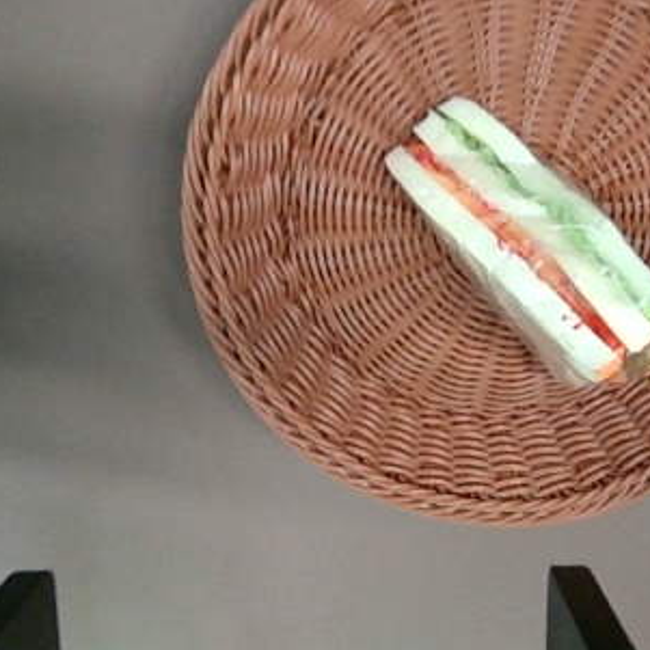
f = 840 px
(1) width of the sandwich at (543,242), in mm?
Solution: I'd put it at 56 mm.
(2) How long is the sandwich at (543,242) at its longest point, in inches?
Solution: Around 5.9 in, longest side.
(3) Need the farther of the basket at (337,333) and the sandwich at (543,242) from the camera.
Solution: The basket is further away.
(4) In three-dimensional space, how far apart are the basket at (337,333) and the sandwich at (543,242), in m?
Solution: I get 0.138 m.
